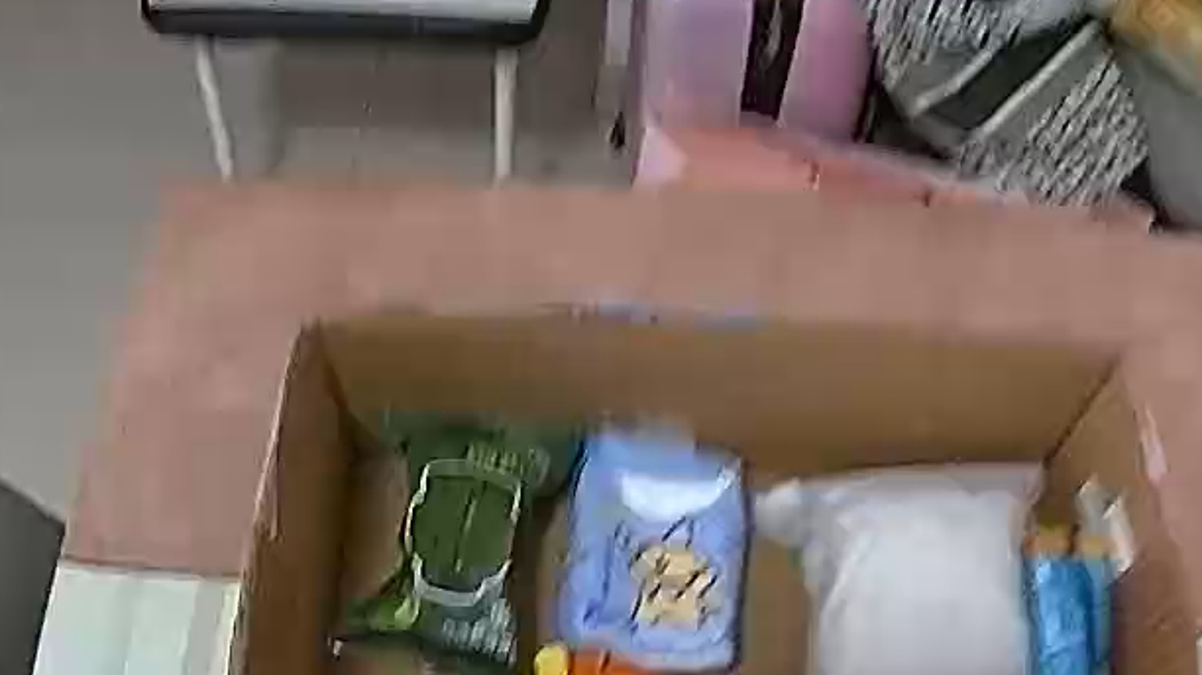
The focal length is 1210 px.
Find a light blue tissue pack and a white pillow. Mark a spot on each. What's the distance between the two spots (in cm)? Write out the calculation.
Light blue tissue pack: at (653, 548), depth ≈ 49.5 cm
White pillow: at (918, 597), depth ≈ 45.0 cm
Gap in the image plane ≈ 10.2 cm
Depth gap = 49.5 - 45.0 = 4.5 cm
Straight-line distance = sqrt(gap in the image plane^2 + depth gap^2) = sqrt(10.2^2 + 4.5^2) = 11.1 cm
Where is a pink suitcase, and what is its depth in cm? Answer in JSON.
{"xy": [764, 18], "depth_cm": 106.9}
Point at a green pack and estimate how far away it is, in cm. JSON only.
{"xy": [456, 538], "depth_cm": 46.8}
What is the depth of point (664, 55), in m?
1.118
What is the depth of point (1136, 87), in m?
1.097
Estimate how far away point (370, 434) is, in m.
0.525
